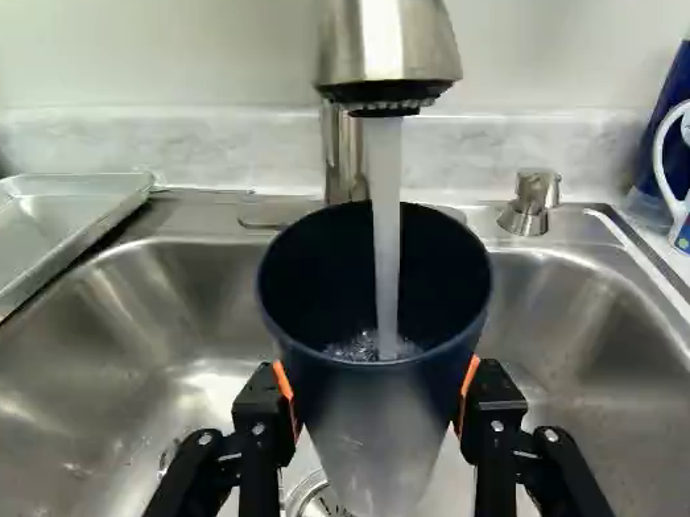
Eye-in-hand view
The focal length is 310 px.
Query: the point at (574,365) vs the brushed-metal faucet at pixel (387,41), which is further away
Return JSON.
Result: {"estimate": "point at (574,365)"}
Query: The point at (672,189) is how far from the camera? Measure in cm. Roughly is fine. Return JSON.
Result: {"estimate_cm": 29}
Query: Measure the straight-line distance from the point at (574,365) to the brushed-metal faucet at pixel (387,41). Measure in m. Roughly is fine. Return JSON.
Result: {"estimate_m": 0.36}
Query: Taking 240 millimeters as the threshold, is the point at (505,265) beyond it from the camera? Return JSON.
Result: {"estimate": true}
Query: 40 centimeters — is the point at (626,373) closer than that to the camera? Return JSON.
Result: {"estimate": true}
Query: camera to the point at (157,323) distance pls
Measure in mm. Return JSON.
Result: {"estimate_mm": 394}
